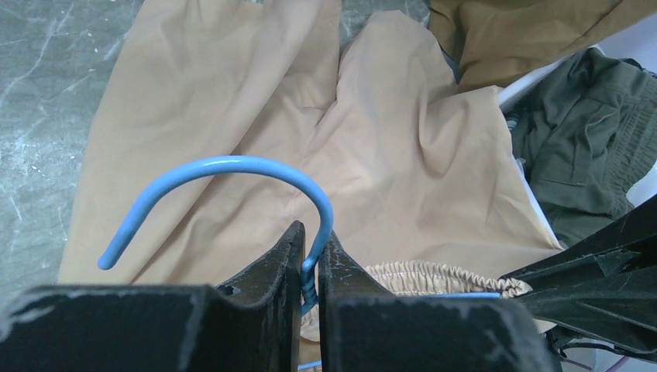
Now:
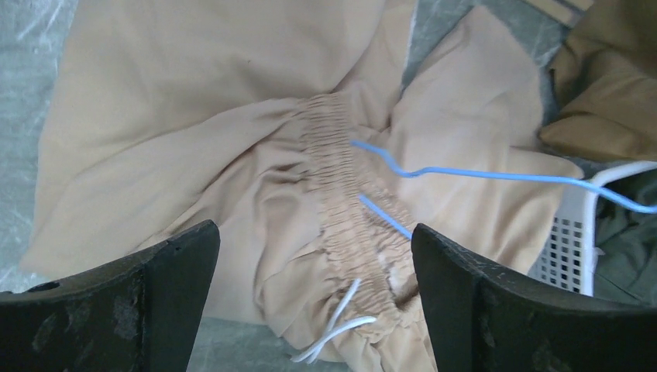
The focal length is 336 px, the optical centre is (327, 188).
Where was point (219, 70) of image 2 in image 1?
[147, 151]
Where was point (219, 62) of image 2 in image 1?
[144, 145]
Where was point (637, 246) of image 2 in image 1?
[563, 142]
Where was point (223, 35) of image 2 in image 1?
[139, 124]
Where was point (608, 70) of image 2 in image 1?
[470, 16]
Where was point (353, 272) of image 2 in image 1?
hidden
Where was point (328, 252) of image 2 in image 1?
hidden
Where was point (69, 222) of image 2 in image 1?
hidden
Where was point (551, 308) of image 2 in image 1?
on the gripper
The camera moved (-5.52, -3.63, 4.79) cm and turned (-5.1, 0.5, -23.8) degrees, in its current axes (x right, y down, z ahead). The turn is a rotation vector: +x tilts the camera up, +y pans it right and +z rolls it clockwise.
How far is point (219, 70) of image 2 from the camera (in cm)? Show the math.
Same point in image 1: (147, 151)
Lens distortion: small
Without the rotation = (147, 151) rotated by (5.1, -0.5, 23.8) degrees = (176, 48)
Shift in x = 176 - 219 = -43 px
Pixels from centre = 176 - 327 = -151 px
Depth = (focal length · move right - pixels from centre · move ahead) / shift = (336 · (-5.52) - (-151) · 4.79) / (-43) = (-1854.72 - (-723.29)) / (-43) = -1131.43 / (-43) = 26.3 cm
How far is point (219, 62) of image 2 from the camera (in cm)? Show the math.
Same point in image 1: (144, 145)
Lens distortion: small
Without the rotation = (144, 145) rotated by (5.1, -0.5, 23.8) degrees = (176, 41)
Shift in x = 176 - 219 = -43 px
Pixels from centre = 176 - 327 = -151 px
Depth = (focal length · move right - pixels from centre · move ahead) / shift = (336 · (-5.52) - (-151) · 4.79) / (-43) = (-1854.72 - (-723.29)) / (-43) = -1131.43 / (-43) = 26.3 cm
